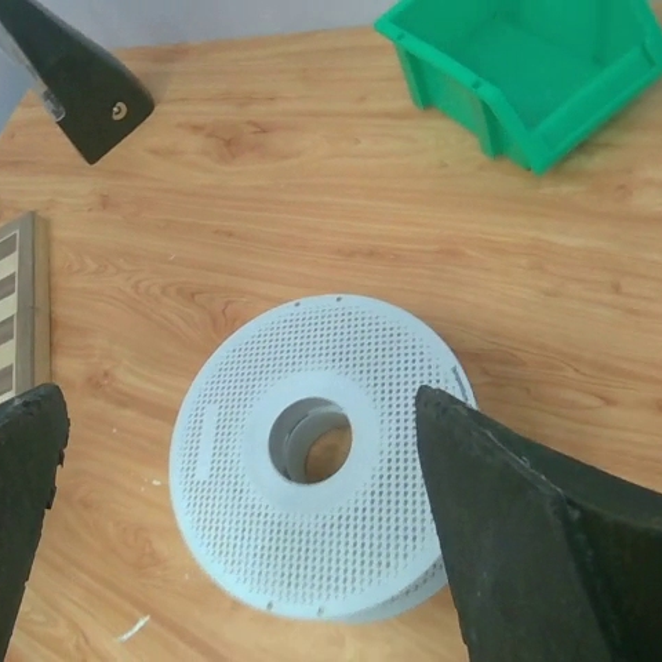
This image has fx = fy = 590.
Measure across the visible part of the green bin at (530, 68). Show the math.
True size ~ 17.3 cm
Opposite edges: (408, 86), (647, 86)
Size in the image = 647 - 408 = 239 px
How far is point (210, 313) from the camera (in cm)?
52.6
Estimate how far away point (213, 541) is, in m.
0.357
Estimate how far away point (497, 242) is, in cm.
43.6
